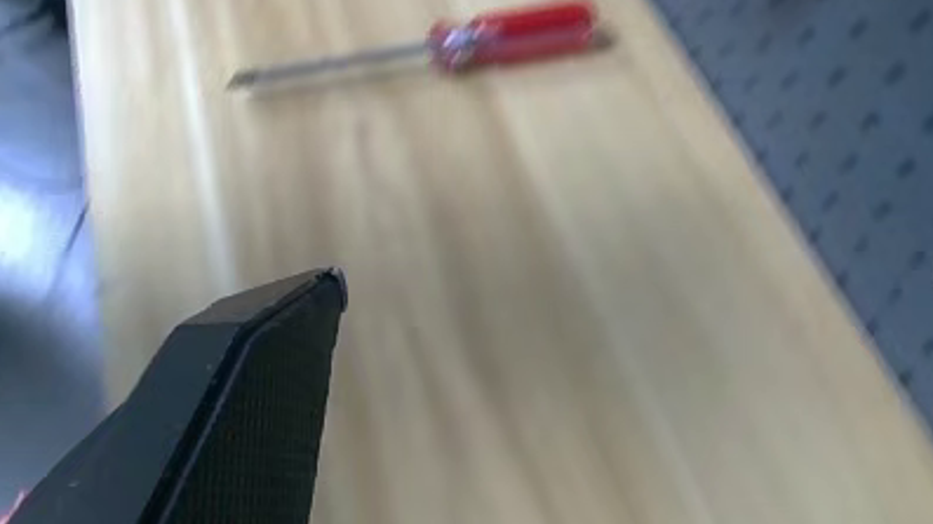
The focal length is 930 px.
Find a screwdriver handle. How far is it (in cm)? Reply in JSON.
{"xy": [539, 31], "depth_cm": 45.9}
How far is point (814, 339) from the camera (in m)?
0.38
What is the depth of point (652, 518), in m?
0.33
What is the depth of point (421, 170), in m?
0.41
